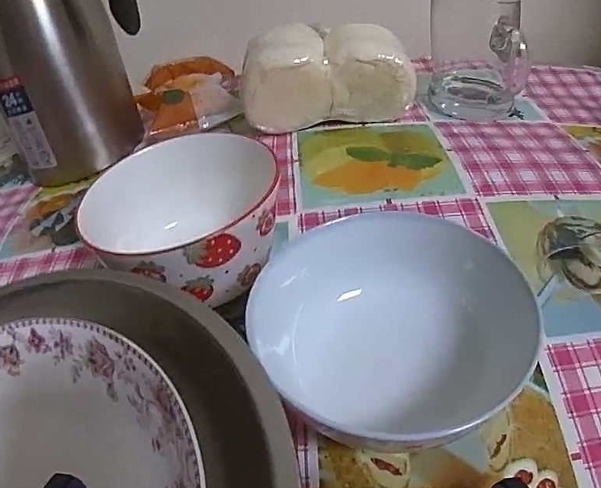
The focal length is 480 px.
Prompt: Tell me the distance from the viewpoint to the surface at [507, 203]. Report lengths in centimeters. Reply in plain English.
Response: The camera is separated from the surface at [507, 203] by 30.5 cm.

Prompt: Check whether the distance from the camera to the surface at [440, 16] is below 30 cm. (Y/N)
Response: N

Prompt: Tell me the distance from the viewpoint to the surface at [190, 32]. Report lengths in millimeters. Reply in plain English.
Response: The surface at [190, 32] lies at roughly 525 mm from the camera.

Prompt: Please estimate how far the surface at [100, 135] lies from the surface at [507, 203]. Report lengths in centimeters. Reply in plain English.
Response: A string stretched from the surface at [100, 135] to the surface at [507, 203] would measure 34.0 cm.

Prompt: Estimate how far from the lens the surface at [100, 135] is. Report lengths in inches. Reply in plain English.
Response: The surface at [100, 135] appears at a camera distance of 15.8 in.

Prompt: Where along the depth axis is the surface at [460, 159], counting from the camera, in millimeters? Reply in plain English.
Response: The estimated depth of the surface at [460, 159] from the camera is 348 mm.

